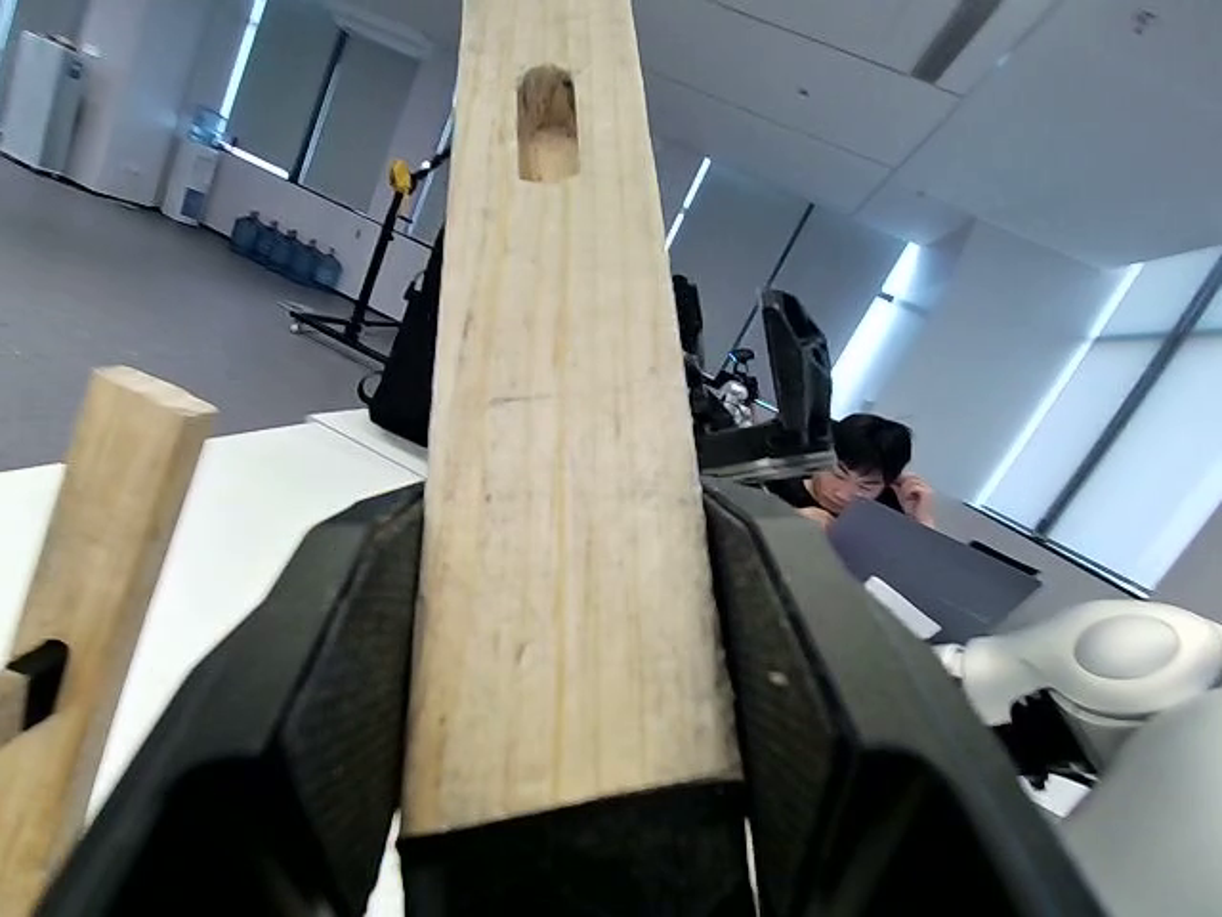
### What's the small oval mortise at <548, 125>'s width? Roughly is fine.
About 1 centimeter, judging by the image.

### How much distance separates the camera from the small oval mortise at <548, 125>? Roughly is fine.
Looks like 11 centimeters.

